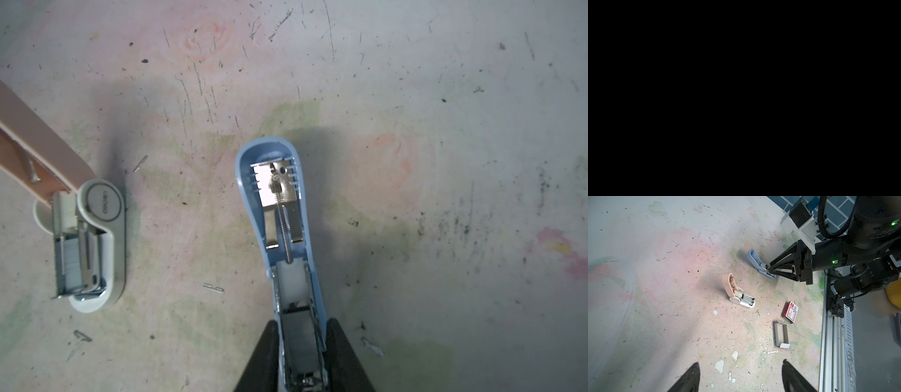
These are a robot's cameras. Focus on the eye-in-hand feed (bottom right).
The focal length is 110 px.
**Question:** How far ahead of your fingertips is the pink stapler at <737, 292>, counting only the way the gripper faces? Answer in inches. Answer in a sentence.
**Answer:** The approach depth from the fingertips to the pink stapler at <737, 292> is about 6.8 in.

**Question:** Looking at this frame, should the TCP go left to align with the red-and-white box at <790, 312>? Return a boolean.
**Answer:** False

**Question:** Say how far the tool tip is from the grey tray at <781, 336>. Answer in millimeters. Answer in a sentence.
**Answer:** The distance separating the grey tray at <781, 336> from the fingertips is 211 mm.

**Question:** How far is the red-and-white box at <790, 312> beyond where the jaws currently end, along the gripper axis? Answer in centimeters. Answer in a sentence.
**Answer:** In the pointing direction, the distance still to close between the jaws and the red-and-white box at <790, 312> is 19.3 cm.

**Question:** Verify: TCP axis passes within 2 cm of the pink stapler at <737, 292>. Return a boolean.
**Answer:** True

